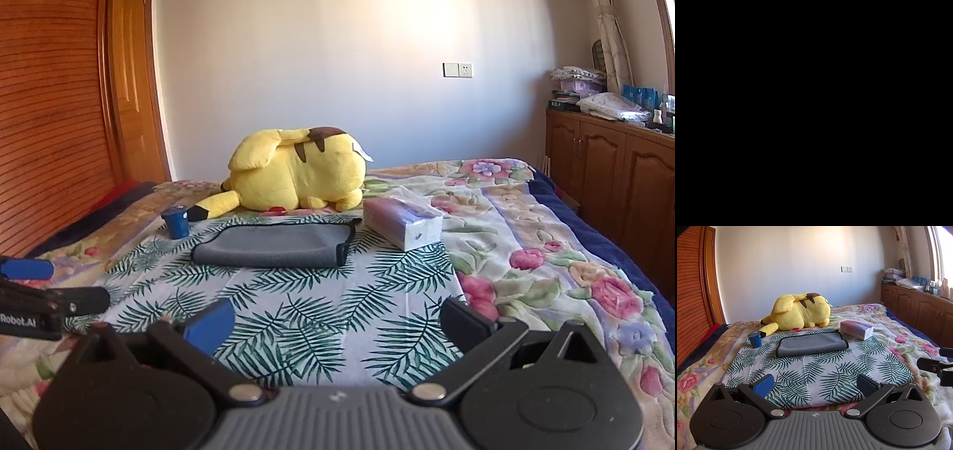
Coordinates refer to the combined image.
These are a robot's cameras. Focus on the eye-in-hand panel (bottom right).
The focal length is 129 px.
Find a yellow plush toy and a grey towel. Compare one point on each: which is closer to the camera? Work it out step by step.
Yellow plush toy: at (797, 312), depth ≈ 75.2 cm
Grey towel: at (812, 344), depth ≈ 54.0 cm
Comparison: 54.0 < 75.2
Closer: grey towel
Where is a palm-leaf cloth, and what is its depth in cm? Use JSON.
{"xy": [815, 374], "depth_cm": 39.6}
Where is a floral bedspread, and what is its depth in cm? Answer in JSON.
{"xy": [909, 338], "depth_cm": 59.1}
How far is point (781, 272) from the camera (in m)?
1.471
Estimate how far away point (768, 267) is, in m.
1.402
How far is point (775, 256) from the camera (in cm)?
134.2
